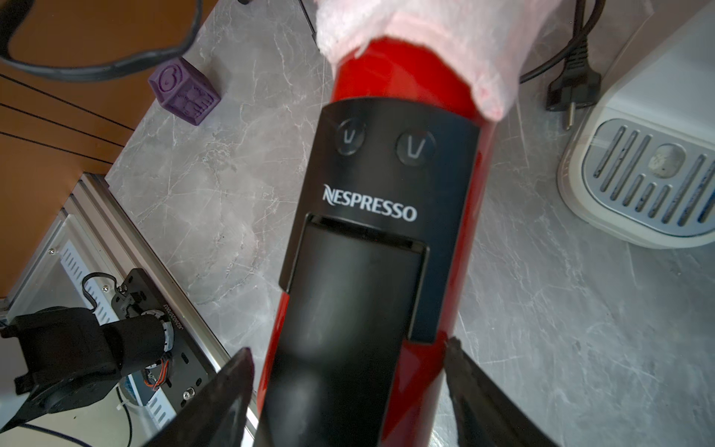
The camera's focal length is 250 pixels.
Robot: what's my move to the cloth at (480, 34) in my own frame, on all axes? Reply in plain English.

0.04 meters to the right, 0.10 meters up and 0.04 meters forward, relative to the hand.

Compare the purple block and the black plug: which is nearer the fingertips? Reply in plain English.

It's the black plug that's closer.

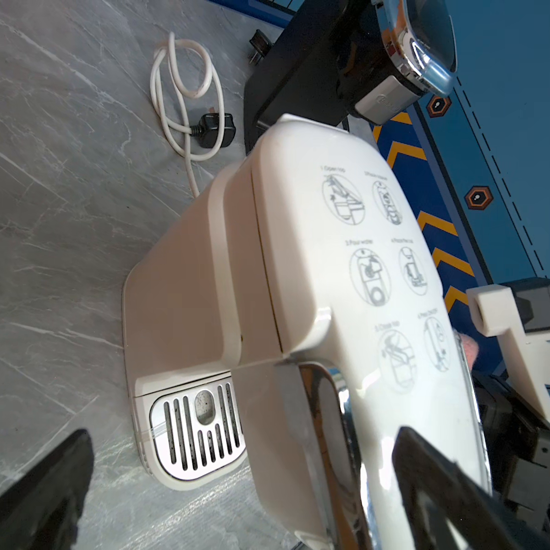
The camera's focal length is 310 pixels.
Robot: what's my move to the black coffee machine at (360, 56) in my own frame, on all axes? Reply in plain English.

0.12 meters to the right, 0.13 meters up and 0.30 meters forward, relative to the hand.

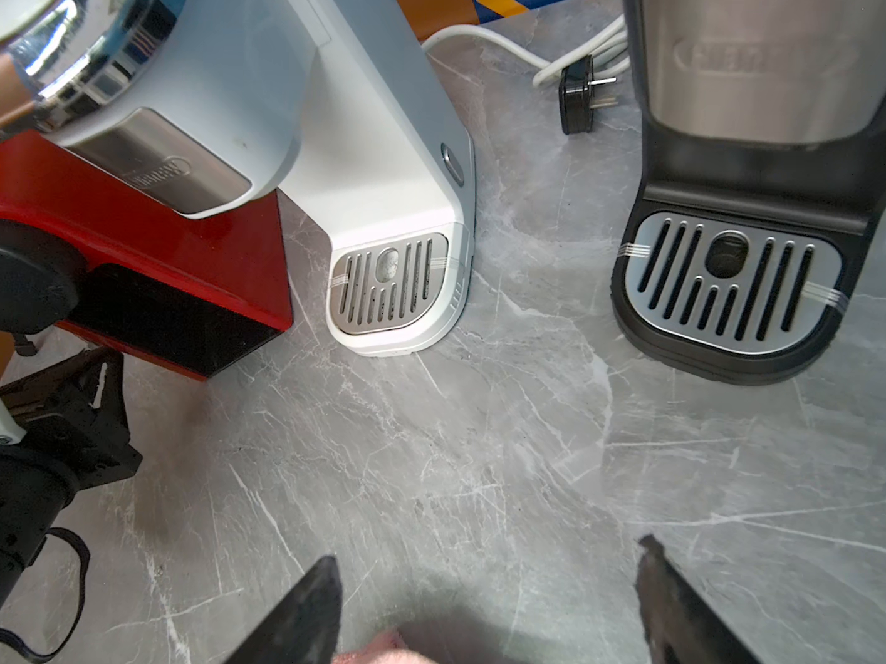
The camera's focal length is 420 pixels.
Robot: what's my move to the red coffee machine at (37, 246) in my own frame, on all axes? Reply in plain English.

0.25 meters to the left, 0.03 meters up and 0.16 meters forward, relative to the hand.

